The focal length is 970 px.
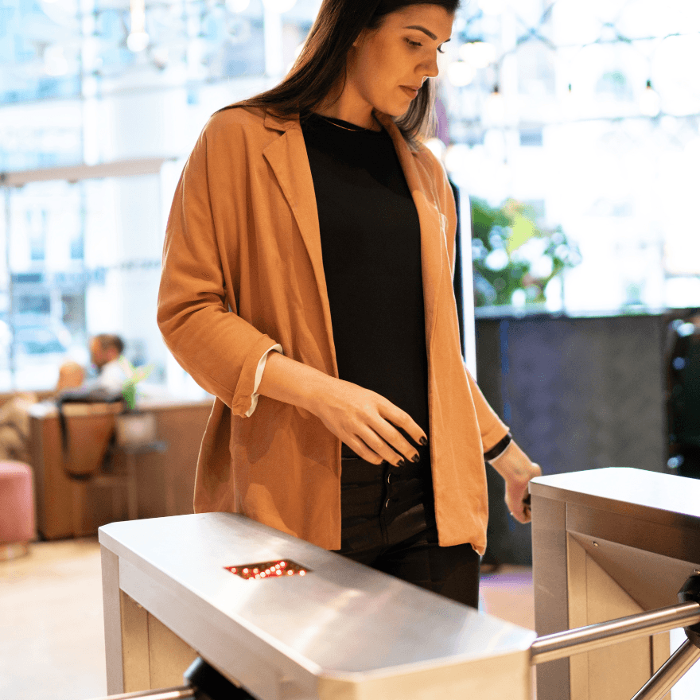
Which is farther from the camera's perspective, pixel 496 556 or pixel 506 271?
pixel 506 271

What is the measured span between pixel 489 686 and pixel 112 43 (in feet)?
29.9

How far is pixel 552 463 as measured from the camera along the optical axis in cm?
419

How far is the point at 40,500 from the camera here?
5875 millimetres

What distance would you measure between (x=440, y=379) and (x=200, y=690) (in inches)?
20.6

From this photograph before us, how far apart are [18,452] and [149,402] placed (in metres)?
0.86

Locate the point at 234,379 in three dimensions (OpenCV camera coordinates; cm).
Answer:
(-12, 3, 106)

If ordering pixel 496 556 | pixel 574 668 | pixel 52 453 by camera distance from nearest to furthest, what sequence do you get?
pixel 574 668 → pixel 496 556 → pixel 52 453

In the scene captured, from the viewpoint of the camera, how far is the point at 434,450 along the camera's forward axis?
3.92 ft

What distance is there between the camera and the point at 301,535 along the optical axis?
1.12 meters

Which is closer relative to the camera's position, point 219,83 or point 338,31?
point 338,31

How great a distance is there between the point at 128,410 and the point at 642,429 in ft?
9.94

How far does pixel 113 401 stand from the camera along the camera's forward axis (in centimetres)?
575

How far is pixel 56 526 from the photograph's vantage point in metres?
5.81

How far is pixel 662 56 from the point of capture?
8.36 metres

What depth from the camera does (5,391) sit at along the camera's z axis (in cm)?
759

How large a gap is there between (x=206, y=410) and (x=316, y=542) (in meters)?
4.99

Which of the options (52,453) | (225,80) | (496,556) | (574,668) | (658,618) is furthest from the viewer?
(225,80)

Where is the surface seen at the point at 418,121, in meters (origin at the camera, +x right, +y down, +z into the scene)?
(0.09, -0.32, 1.34)

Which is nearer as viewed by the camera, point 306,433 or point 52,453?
point 306,433

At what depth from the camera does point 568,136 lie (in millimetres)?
8601

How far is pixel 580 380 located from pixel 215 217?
3215 mm

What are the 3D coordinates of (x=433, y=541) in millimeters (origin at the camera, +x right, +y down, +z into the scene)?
(103, 236, 1209)
